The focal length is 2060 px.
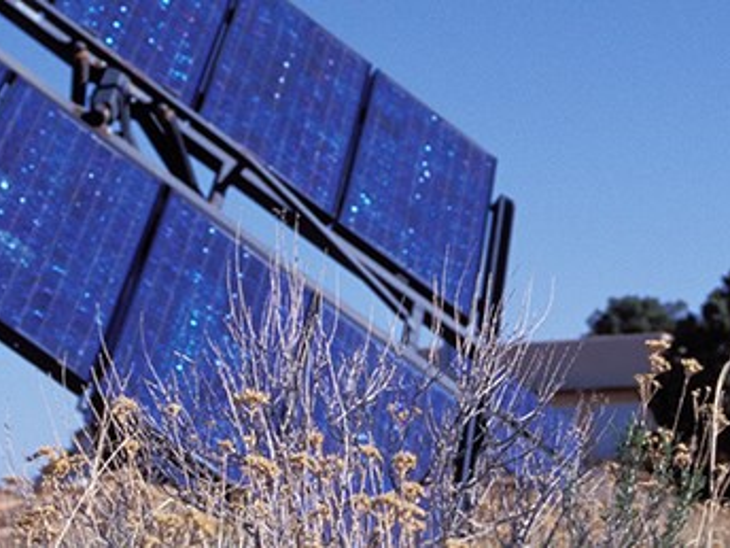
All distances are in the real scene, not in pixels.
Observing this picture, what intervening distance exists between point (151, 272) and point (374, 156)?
2260 millimetres

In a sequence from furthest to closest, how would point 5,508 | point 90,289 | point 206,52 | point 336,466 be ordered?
point 206,52 → point 90,289 → point 5,508 → point 336,466

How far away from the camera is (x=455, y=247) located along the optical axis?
9673mm

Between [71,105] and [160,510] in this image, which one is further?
[71,105]

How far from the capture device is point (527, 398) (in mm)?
8337

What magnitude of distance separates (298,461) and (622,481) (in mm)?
804

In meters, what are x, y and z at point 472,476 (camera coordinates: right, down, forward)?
(0.25, 0.47, 4.80)

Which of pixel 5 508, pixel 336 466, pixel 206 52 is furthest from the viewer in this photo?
pixel 206 52

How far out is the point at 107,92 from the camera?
907cm

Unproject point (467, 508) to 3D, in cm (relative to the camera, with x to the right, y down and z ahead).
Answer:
(24, 55, 482)

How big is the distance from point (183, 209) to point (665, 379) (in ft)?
83.5

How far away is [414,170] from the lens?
1037cm

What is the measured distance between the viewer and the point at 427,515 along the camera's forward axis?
179 inches

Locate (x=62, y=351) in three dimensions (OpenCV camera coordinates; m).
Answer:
(-1.12, 0.29, 7.63)

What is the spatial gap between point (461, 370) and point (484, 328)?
1.10 feet

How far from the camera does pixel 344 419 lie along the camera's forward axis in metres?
4.50

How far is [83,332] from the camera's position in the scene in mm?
7822

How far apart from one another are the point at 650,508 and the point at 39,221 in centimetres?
434

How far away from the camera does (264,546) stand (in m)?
4.33

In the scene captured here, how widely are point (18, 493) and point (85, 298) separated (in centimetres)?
281

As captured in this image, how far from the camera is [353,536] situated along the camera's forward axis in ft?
14.4

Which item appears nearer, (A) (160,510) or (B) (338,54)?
(A) (160,510)

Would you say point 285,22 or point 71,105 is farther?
point 285,22
